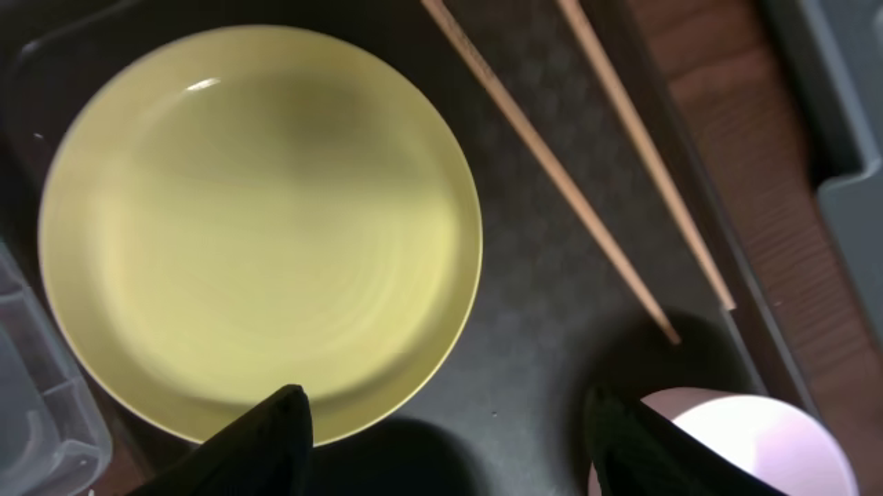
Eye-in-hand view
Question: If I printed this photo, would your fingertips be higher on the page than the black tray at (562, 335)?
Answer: No.

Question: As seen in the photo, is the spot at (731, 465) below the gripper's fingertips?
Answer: Yes.

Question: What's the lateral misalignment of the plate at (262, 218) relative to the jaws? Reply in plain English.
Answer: 8.5cm left, roughly.

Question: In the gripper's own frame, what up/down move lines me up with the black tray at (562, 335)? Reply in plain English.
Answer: Move the gripper 7.0cm down.

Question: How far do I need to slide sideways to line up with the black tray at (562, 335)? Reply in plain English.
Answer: I'd say 6.1cm right.

